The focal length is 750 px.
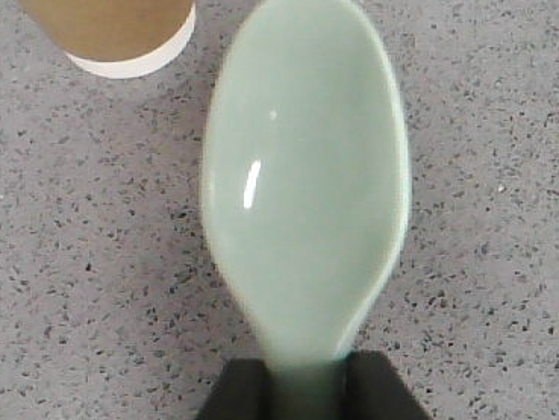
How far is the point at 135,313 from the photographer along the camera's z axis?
268 millimetres

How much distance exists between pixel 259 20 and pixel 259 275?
0.148 feet

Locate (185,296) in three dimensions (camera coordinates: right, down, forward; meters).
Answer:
(-0.034, 0.031, 0.269)

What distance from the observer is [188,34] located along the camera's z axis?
30.3cm

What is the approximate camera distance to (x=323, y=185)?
12.6 cm

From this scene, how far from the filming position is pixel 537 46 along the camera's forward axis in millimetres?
295

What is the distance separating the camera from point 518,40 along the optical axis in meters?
0.296

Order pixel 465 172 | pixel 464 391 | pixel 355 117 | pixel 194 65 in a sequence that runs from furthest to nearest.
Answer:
pixel 194 65 → pixel 465 172 → pixel 464 391 → pixel 355 117

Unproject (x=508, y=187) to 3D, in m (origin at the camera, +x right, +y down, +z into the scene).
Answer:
(0.084, -0.008, 0.275)

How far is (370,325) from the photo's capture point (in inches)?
10.25

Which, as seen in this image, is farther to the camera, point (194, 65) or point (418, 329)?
point (194, 65)

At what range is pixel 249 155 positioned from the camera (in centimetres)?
12.9

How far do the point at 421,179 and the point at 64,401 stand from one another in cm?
14.9

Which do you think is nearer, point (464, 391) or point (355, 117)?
point (355, 117)

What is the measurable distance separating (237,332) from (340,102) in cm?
15.1

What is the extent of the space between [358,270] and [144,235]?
0.169 metres

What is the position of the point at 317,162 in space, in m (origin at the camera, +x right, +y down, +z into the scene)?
(0.006, -0.008, 0.127)

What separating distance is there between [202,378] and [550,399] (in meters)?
0.118

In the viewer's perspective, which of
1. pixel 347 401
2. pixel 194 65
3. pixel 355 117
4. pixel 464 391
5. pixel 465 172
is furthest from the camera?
pixel 194 65

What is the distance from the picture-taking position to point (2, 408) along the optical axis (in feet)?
0.853

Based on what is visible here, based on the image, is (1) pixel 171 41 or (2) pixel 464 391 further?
(1) pixel 171 41

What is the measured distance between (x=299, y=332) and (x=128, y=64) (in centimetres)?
19.9

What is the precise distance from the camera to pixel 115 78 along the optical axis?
0.987 ft
